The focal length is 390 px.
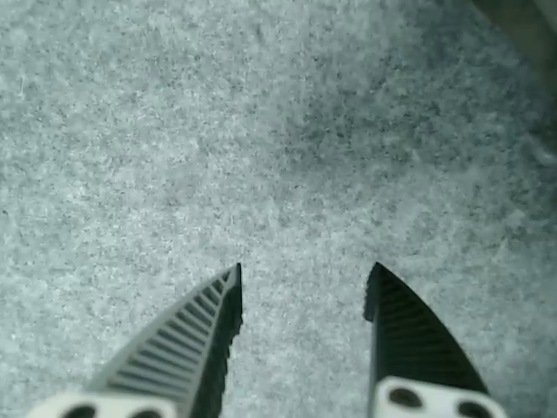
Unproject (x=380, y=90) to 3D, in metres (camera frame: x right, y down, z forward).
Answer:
(0.044, -0.046, 0.156)

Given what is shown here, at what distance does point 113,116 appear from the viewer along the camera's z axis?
15.8cm

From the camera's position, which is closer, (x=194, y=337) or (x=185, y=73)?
(x=194, y=337)

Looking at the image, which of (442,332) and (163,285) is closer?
(442,332)

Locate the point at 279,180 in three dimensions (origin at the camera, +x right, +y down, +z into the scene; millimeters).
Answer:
(5, -11, 167)

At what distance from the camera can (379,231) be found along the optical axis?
17.3cm

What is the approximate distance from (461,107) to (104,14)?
0.458ft

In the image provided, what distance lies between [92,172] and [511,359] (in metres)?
0.21

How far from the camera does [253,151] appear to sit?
6.43 inches

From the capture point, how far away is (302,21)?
148 millimetres

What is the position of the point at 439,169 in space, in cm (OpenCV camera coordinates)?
(7.1, -1.5, 16.4)

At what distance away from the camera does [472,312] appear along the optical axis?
7.35 inches

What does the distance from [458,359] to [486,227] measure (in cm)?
10.3

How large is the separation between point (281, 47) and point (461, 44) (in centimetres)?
6.8

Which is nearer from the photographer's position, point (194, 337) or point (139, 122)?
point (194, 337)

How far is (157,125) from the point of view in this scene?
0.527 feet

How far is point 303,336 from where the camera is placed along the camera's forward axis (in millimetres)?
194

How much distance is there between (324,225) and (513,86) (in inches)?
3.60

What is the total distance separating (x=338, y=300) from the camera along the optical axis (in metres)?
0.18

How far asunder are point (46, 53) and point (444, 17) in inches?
5.83

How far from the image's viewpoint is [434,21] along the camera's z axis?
14.8cm
